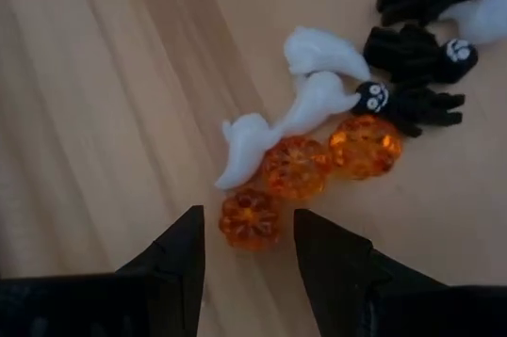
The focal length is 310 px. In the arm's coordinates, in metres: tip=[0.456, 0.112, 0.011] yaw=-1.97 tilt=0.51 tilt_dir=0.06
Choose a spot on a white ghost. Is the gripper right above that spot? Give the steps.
White ghost: at (492, 20)
Going straight down, the gripper lands at: (266, 223)
Error right in the picture ≈ 0.074 m
Error up in the picture ≈ 0.064 m
Picture right, in the arm's axes = (cos(yaw), sin(yaw)) = (cos(-1.97), sin(-1.97)) = (-0.389, -0.921)
Picture up, in the arm's axes = (-sin(yaw), cos(yaw)) = (0.921, -0.389)
Move = error right × picture right + error up × picture up = 0.074 × (-0.389, -0.921) + 0.064 × (0.921, -0.389) = (0.030, -0.093) m
New position = tip + move = (0.456, 0.112) + (0.030, -0.093) = (0.486, 0.019) m
Distance to move = √(0.030² + (-0.093)²) = 0.098 m
Lined up (within 0.02 m)? 0.098 ≥ 0.02, so no
